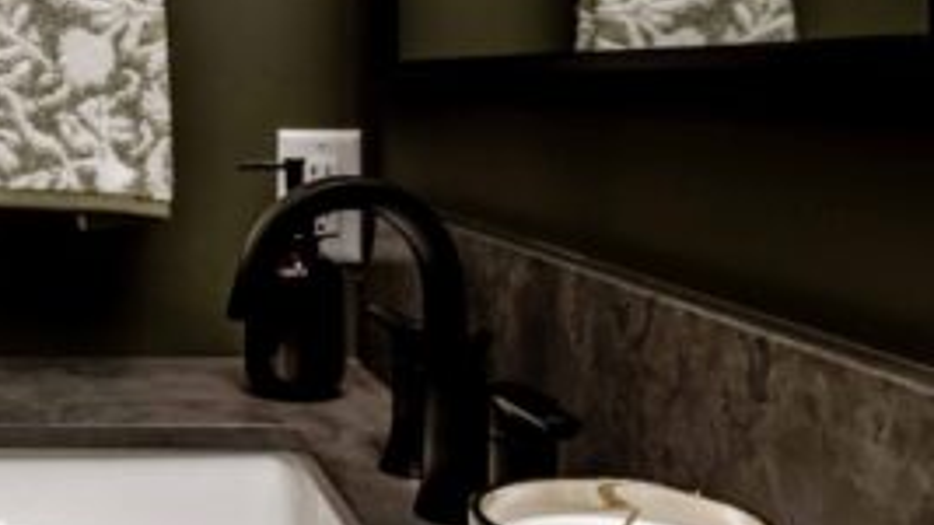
Q: Please report the distance between the lens and the patterned hand towel at [68, 15].
A: Approximately 5.3 feet.
Q: Estimate the real-world distance between the patterned hand towel at [68, 15] and the small black bottle at [299, 320].
A: Best guess: 1.0 feet.
Q: What's the distance to the outlet cover plate at [320, 166] from the camera position?
A: Roughly 5.6 feet from the viewpoint.
